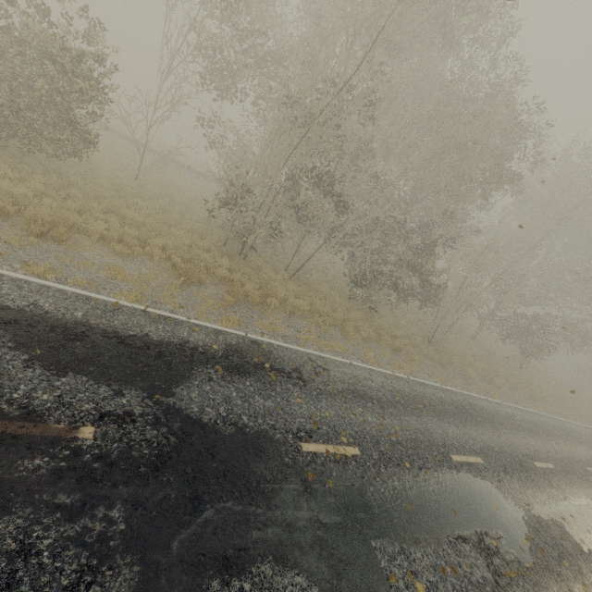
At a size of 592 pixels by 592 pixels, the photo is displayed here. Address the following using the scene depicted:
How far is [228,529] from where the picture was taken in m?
3.86

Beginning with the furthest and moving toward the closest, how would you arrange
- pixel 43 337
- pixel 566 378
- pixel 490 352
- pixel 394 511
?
pixel 566 378
pixel 490 352
pixel 394 511
pixel 43 337

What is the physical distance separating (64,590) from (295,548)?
8.62 feet

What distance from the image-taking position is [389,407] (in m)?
8.77

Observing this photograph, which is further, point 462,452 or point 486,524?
point 462,452

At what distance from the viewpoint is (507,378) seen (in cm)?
2075

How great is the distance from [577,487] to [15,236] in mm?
19052

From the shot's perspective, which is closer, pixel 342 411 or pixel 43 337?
pixel 43 337

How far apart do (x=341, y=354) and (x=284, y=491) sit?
650 centimetres

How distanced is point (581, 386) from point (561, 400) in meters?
17.4

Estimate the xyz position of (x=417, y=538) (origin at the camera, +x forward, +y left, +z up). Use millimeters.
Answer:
(5230, -2149, -4291)

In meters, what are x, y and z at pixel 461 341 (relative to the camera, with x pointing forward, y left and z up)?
(23.61, -13.17, -3.65)

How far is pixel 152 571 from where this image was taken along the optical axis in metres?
3.16

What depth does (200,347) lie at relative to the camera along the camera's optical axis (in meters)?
6.85

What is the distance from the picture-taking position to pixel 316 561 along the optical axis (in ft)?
13.4

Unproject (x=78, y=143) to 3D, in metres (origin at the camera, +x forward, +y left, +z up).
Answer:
(11.47, 8.44, 5.90)

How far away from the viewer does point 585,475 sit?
38.9 ft

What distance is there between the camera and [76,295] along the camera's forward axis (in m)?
6.36

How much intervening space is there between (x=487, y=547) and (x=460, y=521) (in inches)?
23.7

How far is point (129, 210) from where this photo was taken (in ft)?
40.8

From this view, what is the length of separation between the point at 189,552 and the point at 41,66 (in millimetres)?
14101

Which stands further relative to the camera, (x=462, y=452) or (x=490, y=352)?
(x=490, y=352)

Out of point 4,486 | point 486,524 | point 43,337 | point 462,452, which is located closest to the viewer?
point 4,486
